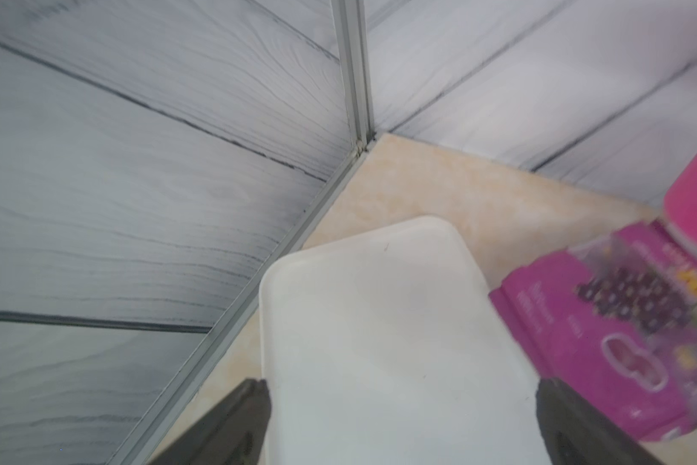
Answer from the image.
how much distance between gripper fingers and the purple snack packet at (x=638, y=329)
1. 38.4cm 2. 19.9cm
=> 2. 19.9cm
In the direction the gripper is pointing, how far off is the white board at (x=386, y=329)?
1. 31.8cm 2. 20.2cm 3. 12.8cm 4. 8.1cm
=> 3. 12.8cm
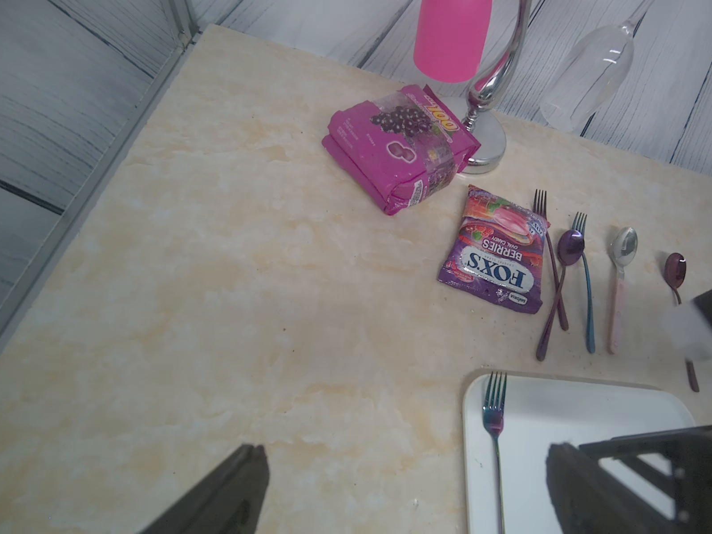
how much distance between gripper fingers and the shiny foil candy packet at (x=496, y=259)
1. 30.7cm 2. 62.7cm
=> 1. 30.7cm
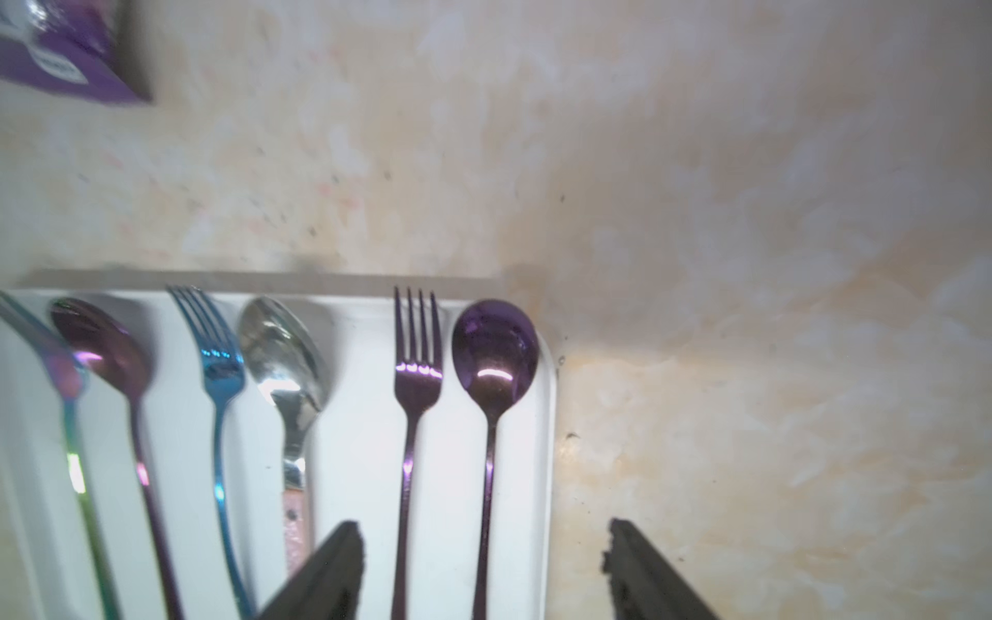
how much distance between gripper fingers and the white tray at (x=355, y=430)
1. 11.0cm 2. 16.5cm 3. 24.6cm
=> 1. 11.0cm
